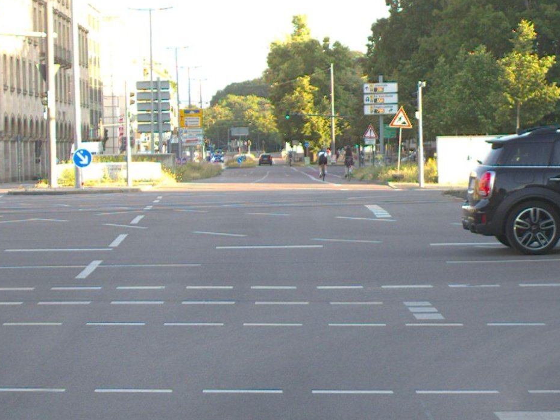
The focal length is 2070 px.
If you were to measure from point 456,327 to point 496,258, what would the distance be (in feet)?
25.9

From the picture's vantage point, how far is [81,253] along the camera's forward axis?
27.7 meters

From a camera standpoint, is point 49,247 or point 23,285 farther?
point 49,247

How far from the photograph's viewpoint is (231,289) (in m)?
21.6

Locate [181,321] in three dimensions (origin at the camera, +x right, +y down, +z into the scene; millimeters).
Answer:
(-859, 965, 18027)

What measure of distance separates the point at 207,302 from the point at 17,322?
2.71 metres

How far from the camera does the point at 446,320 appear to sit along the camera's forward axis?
18.1 m

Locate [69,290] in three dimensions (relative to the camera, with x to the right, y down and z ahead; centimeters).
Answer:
(-220, 84, 2154)

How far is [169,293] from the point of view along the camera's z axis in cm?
2124

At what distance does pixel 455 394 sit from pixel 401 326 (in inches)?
174

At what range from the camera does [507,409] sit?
12.6 meters

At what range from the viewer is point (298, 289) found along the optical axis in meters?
21.6

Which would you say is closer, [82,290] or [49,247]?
[82,290]

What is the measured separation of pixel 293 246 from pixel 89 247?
2.84m

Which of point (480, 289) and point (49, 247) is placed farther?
point (49, 247)

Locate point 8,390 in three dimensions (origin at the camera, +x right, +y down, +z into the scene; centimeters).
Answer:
(-175, 116, 1332)

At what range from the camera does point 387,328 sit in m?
17.6

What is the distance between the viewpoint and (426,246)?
2812 cm

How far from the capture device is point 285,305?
778 inches

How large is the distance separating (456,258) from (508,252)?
3.99 feet

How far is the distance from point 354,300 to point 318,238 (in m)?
9.34
